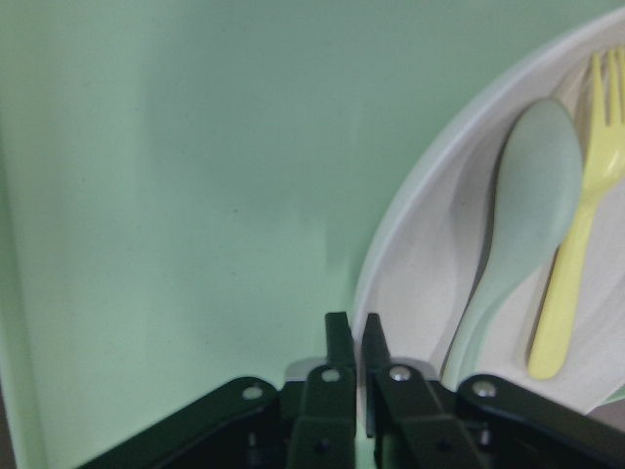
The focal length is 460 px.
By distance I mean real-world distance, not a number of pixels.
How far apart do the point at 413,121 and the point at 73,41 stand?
0.122m

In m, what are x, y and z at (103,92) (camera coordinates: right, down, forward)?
(-0.068, -0.044, 0.142)

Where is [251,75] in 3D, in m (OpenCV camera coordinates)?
(-0.024, -0.054, 0.156)

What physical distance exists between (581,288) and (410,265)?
0.116 m

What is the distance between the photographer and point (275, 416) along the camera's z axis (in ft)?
0.291

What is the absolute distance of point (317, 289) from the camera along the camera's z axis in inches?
7.74

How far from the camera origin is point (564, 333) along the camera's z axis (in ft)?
0.735

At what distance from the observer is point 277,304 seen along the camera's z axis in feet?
0.630

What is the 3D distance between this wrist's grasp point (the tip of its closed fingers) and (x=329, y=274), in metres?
0.043

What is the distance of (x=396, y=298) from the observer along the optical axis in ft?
0.628

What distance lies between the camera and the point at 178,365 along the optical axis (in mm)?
185

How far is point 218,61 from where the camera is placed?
151 millimetres

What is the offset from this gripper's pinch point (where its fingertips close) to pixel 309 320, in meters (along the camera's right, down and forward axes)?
(-0.016, 0.000, 0.042)

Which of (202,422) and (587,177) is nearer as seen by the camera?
(202,422)

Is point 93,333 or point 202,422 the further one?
point 93,333

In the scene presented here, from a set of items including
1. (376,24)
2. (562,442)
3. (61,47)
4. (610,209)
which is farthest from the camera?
(610,209)

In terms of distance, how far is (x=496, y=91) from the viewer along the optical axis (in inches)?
6.64

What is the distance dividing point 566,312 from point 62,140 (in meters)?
0.225

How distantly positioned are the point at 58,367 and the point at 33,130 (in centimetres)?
8.6

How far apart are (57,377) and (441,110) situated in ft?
0.592

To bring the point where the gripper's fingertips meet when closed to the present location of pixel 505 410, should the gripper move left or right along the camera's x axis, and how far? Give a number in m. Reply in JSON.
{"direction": "right", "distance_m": 0.028}

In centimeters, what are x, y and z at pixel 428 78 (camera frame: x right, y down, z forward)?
(4.2, -6.1, 18.0)

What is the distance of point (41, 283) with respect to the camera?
0.508 ft

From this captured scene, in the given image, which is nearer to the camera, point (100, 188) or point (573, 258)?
point (100, 188)

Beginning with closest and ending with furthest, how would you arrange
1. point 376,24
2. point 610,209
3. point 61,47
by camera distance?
point 61,47, point 376,24, point 610,209

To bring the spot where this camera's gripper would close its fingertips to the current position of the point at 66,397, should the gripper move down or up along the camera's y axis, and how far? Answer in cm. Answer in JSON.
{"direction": "down", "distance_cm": 2.3}

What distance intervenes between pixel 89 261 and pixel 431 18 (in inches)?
6.01
